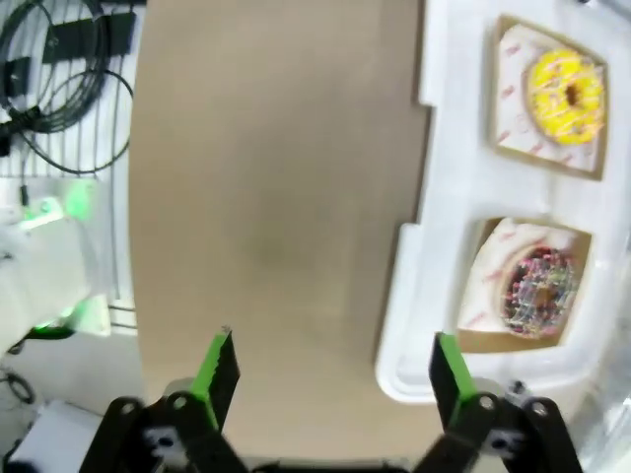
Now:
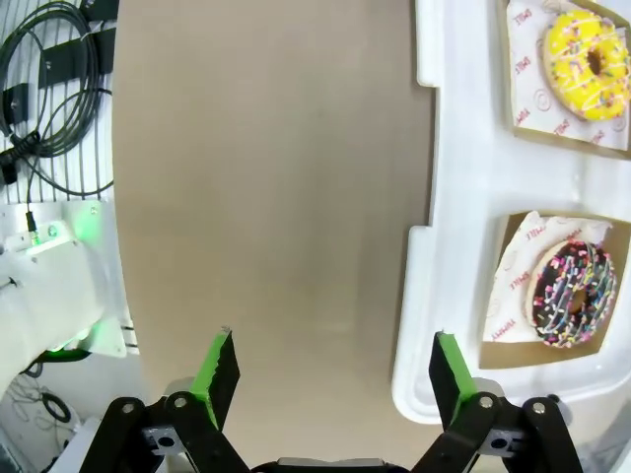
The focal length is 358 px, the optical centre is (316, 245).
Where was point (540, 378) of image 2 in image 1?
[509, 365]
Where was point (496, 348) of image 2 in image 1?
[469, 335]
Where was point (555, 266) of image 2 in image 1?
[522, 266]
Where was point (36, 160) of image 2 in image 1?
[33, 135]
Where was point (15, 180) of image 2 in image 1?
[7, 153]
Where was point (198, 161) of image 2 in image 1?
[215, 150]
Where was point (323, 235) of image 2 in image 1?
[324, 225]
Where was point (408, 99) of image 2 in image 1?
[407, 113]
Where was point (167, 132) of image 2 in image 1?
[187, 121]
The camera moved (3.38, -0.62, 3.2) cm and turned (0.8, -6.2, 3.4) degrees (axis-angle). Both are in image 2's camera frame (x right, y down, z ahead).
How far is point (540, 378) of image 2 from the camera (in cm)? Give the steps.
Match in image 1: (509, 365)
Lens distortion: too large to triangulate
Depth ~ 29.4 cm
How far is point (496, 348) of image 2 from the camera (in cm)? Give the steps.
Match in image 1: (469, 335)
Lens distortion: too large to triangulate
Depth ~ 28.5 cm
